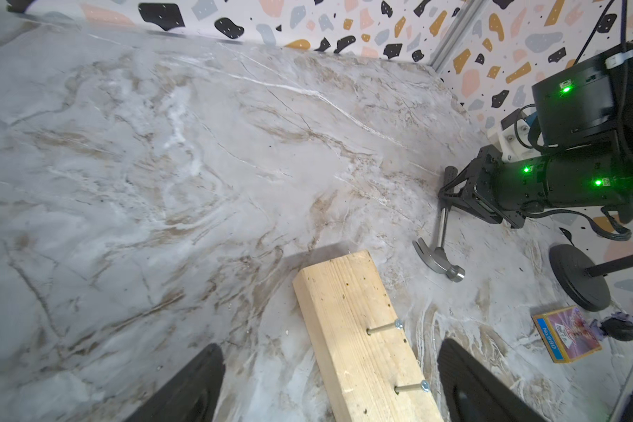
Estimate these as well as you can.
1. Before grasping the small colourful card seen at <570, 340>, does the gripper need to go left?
No.
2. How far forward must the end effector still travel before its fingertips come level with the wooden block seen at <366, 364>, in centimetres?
About 6.7 centimetres.
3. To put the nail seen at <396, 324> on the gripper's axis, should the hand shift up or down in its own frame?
Down.
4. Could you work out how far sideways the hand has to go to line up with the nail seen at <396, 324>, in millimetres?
63 millimetres right.
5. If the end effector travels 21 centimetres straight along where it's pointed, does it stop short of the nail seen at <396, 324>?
No.
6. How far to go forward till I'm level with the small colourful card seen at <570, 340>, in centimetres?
About 16.1 centimetres.
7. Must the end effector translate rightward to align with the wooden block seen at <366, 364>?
Yes.
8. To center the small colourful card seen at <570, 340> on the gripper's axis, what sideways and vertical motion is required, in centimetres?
33.6 centimetres right and 20.2 centimetres down.
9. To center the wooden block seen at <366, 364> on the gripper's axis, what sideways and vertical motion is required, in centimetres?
3.1 centimetres right and 10.9 centimetres down.
